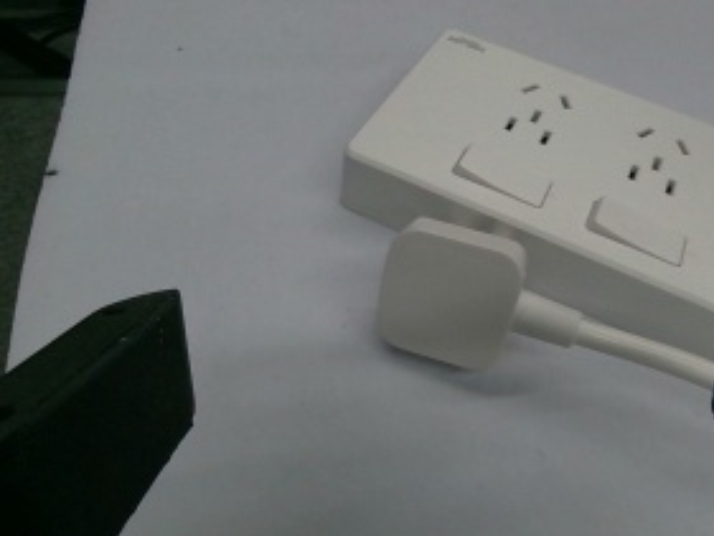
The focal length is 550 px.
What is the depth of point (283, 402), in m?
0.153
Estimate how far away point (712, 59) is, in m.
0.278
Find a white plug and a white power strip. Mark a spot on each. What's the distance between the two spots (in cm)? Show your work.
White plug: pixel (456, 301), depth: about 14.8 cm
White power strip: pixel (661, 214), depth: about 17.5 cm
Offset in the image plane: about 7.3 cm
Depth offset = 17.5 - 14.8 = 2.7 cm
Straight-line distance = sqrt(offset in the image plane^2 + depth offset^2) = sqrt(7.3^2 + 2.7^2) = 7.8 cm
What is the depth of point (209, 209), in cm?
18.8
